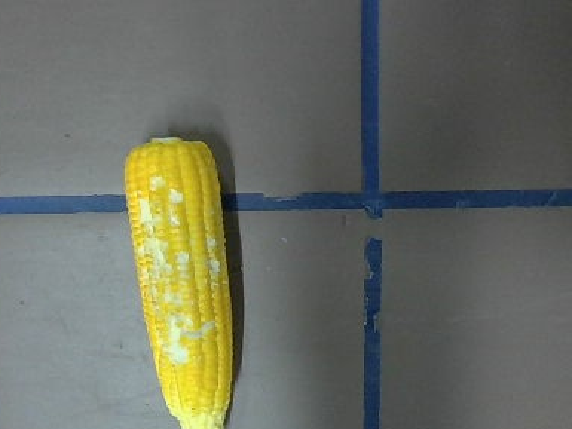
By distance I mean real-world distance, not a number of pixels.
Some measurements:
Query: how far away is point [294, 189] from point [5, 207]
Result: 16.9 centimetres
Query: camera to point [294, 189] distance pls
Result: 40.0 centimetres
Query: Depth reading at point [5, 207]?
Result: 39.7 centimetres
Query: depth of point [192, 190]
Result: 35.3 centimetres
Query: What's the depth to point [476, 401]?
Result: 41.9 centimetres
Query: Tell me how far into the scene point [355, 379] sits, measured from the camera.
Result: 41.6 centimetres
Query: Say the depth of point [182, 177].
Result: 35.1 centimetres
